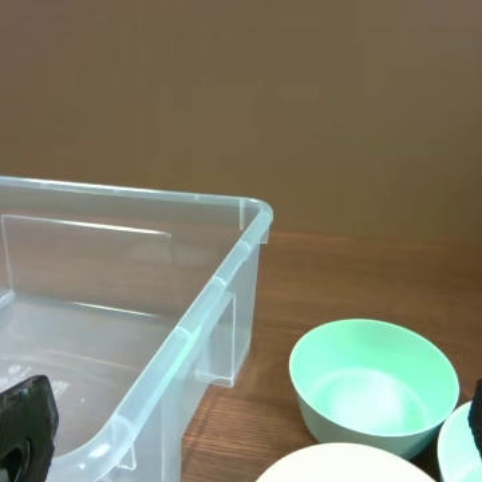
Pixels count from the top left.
If the camera pans steadily, which direction, right or left, makes the mint-green bowl at [372, 374] drop out of view soonest?
a) left b) right
Answer: a
If you covered the half of the photo that doesn't show the part of the container at [71, 281], which half would stay visible, left or right?
a) left b) right
Answer: a
